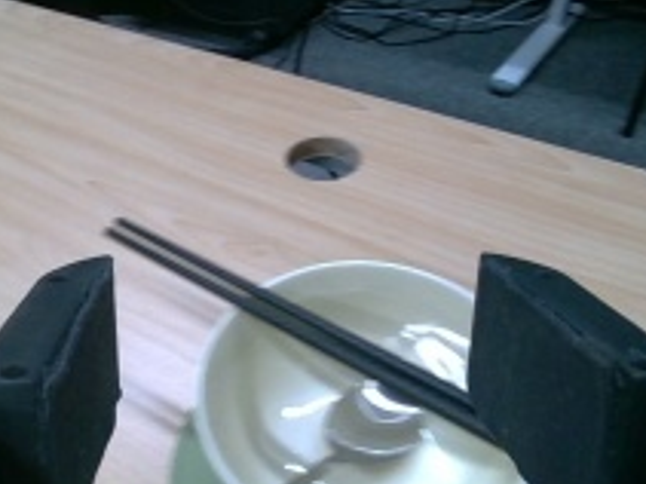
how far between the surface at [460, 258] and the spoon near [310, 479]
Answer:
17.7 cm
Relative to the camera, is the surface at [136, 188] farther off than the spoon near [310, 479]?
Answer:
yes
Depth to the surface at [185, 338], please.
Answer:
33.8 cm
